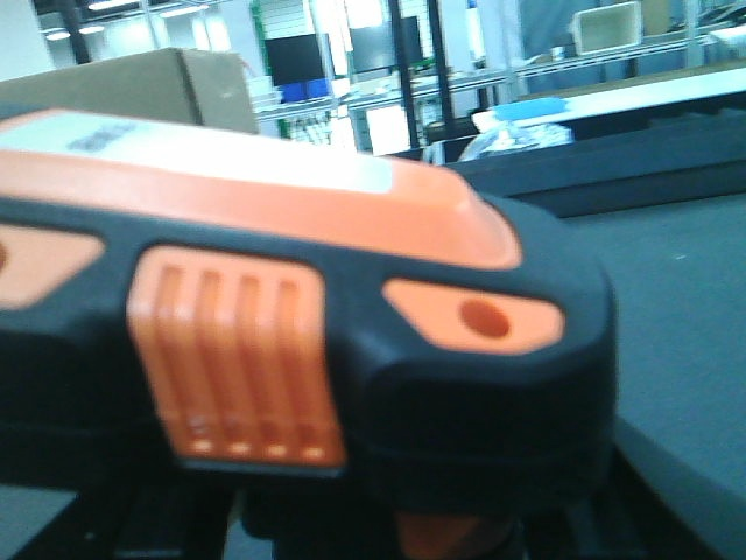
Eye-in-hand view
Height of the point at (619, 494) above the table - 178mm
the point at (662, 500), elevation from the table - 183mm
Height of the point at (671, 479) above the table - 182mm
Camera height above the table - 239mm
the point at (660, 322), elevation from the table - 0mm
